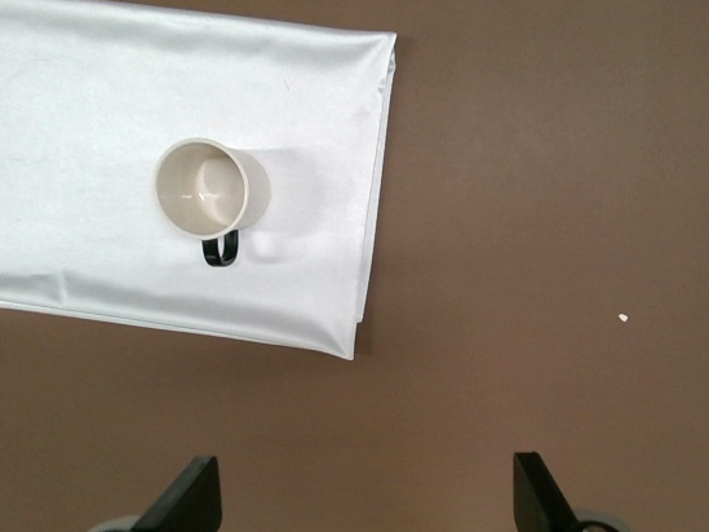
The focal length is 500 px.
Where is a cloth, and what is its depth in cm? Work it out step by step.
Pixel: (94, 84)
Edges: (155, 327), (191, 12)
Size in pixels = sqrt((191 - 155)^2 + (327 - 12)^2) = 317 px
Actual size ≈ 34.6 cm
Depth = focal length * actual size / size in pixels = 500 * 34.6 / 317 = 54.6 cm
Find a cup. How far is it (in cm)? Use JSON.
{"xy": [212, 187], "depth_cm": 55.3}
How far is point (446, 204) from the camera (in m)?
0.543
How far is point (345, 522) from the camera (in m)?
0.609
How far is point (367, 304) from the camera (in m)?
0.565
